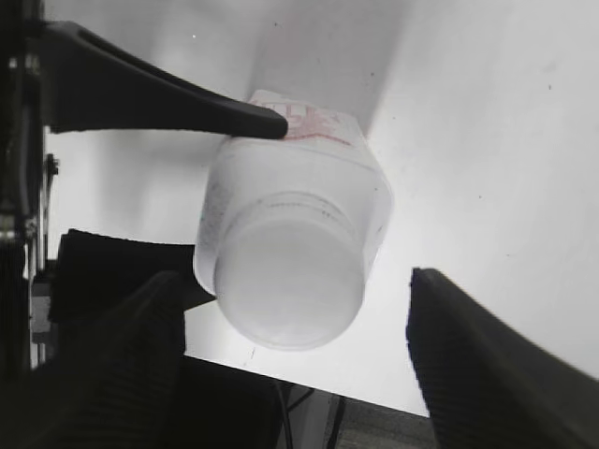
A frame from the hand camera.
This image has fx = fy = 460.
depth from camera for the spot at pixel (x=329, y=68)
Use a full sentence. Answer: The spot at pixel (x=329, y=68) has a depth from the camera of 21.6 cm.
Please compute the straight-line distance between the spot at pixel (x=458, y=60) and the spot at pixel (x=489, y=373). Use a full sentence. Answer: Between the spot at pixel (x=458, y=60) and the spot at pixel (x=489, y=373), the distance is 17.1 cm.
Find the depth of the spot at pixel (x=172, y=191). Use a full sentence. Answer: The range from the camera to the spot at pixel (x=172, y=191) is 24.2 cm.
What's the length of the vector from the spot at pixel (x=270, y=168) to the spot at pixel (x=329, y=68)? Use a full sentence. Answer: The spot at pixel (x=270, y=168) and the spot at pixel (x=329, y=68) sit about 10.5 cm from each other.
How far into the scene is the spot at pixel (x=489, y=373), counting from the camera? Use a full sentence. Answer: The estimated depth of the spot at pixel (x=489, y=373) from the camera is 7.7 cm.
camera to the spot at pixel (x=270, y=168) distance pls
Use a full sentence. Answer: Measured from the camera, the spot at pixel (x=270, y=168) is 12.9 cm away.
Please tell me whether the spot at pixel (x=550, y=394) or the spot at pixel (x=458, y=60) is farther from the camera. Use a full sentence. Answer: From the camera's viewpoint, the farther of the spot at pixel (x=550, y=394) and the spot at pixel (x=458, y=60) is the spot at pixel (x=458, y=60).
